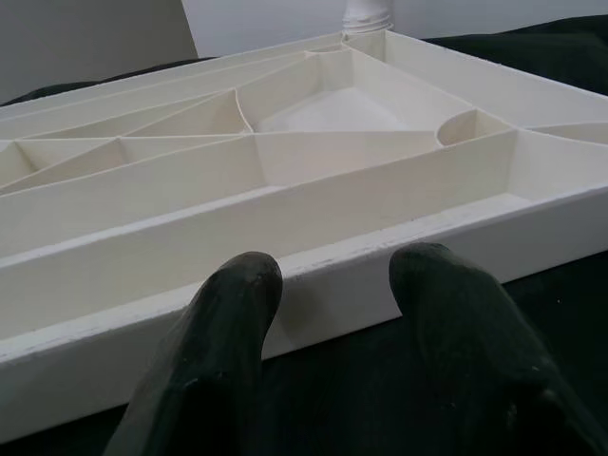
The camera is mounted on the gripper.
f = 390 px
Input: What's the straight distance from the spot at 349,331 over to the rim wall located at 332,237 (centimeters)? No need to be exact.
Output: 3 cm
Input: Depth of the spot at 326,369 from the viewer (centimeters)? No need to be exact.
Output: 12 cm
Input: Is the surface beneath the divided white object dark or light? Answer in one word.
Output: Dark
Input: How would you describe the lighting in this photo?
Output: Rather dim and muted
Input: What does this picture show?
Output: Two dark gripper fingers are in front of a shallow off-white tray-like object divided by straight and curved walls, resting on a dark surface.
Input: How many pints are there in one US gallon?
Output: Eight pints
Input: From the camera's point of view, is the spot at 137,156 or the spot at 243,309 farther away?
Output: the spot at 137,156
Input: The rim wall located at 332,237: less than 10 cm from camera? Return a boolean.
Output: false
